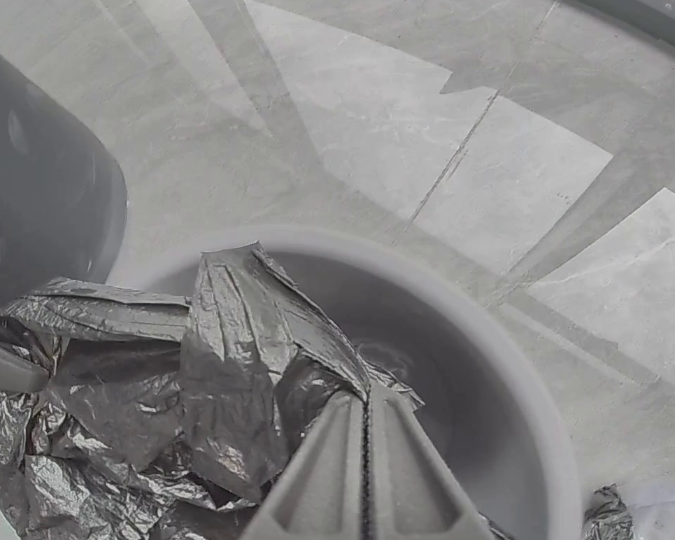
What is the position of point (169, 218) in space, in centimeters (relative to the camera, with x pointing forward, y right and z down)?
(42.4, -20.8, -5.8)

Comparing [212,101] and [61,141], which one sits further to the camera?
[212,101]

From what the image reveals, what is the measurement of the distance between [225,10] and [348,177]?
15.93 inches

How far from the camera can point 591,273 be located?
310 mm

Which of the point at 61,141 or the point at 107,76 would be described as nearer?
the point at 61,141

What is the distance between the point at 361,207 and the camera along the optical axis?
0.37 m

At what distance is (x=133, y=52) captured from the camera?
0.53 metres

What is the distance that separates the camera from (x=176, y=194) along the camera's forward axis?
43.0cm

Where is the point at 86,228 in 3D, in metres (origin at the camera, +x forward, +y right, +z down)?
(0.368, -0.288, -0.038)

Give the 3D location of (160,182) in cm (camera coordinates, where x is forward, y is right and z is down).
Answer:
(43.9, -23.4, -10.7)

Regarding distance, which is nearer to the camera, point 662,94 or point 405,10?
point 662,94

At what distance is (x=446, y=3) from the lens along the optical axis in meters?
0.41

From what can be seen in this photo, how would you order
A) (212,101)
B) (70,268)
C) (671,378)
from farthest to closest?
(212,101), (70,268), (671,378)

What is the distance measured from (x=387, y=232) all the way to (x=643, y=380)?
0.31m

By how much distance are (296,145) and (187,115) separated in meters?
0.18

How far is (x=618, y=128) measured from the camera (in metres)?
0.32

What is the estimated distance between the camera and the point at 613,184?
31.1 cm

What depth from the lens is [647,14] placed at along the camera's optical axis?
0.31 m

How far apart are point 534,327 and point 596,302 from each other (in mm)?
75

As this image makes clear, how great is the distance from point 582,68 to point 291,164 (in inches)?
15.16

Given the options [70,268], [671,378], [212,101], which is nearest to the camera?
[671,378]

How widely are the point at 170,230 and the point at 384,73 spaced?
0.33m

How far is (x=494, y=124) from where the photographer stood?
35.7 cm
